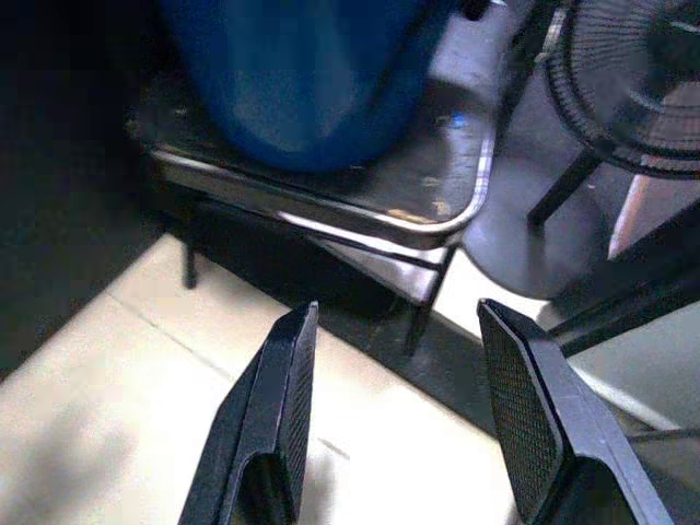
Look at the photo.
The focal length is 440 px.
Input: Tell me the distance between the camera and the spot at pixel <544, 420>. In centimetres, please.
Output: 7.3
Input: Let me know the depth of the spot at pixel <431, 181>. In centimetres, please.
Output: 44.4
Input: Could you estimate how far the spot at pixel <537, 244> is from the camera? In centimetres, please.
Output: 80.8
